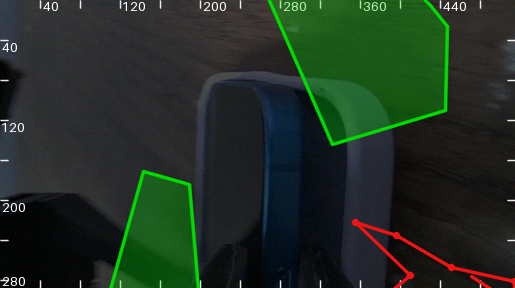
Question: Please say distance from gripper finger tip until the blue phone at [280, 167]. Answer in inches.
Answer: From the end effector fingertips to the blue phone at [280, 167] it is 1.1 inches.

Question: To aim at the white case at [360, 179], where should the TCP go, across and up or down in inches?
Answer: The in-plane displacement between the gripper axis and the white case at [360, 179] amounts to 0.7 inches right and 0.9 inches up.

